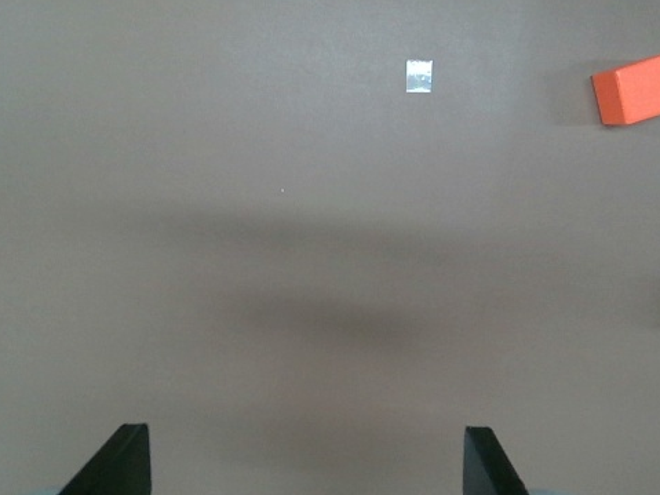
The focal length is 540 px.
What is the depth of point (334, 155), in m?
0.534
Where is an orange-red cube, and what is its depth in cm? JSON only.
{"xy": [635, 91], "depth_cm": 47.1}
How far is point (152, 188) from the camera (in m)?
0.544
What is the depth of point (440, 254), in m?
0.552
